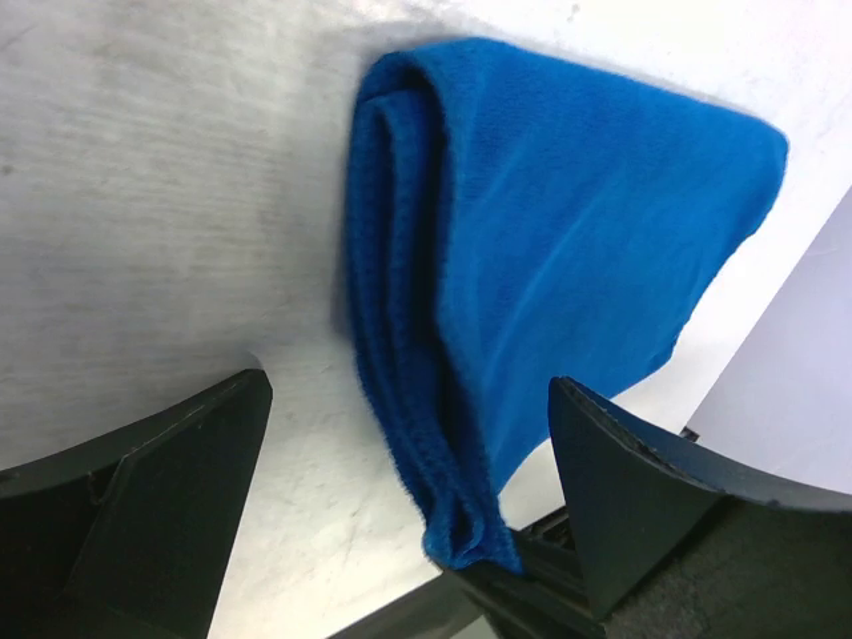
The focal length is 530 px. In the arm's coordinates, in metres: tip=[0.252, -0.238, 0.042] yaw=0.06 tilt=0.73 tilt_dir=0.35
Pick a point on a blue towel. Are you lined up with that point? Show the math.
Blue towel: pixel (549, 209)
Where the gripper would land if lowered straight down: (398, 379)
Offset right in the picture: about 0.073 m
Offset up in the picture: about 0.026 m
Picture right, in the arm's axes = (cos(yaw), sin(yaw)) = (cos(0.06), sin(0.06)) = (0.998, 0.060)
Picture up, in the arm's axes = (-sin(yaw), cos(yaw)) = (-0.060, 0.998)
Move = offset right * picture right + offset up * picture up = 0.073 * (0.998, 0.060) + 0.026 * (-0.060, 0.998) = (0.071, 0.030) m
Goal = tip + move = (0.252, -0.238) + (0.071, 0.030) = (0.323, -0.208) m
Distance to move = sqrt(0.071^2 + 0.030^2) = 0.077 m
Lined up (within 0.02 m)? 0.077 >= 0.02, so no
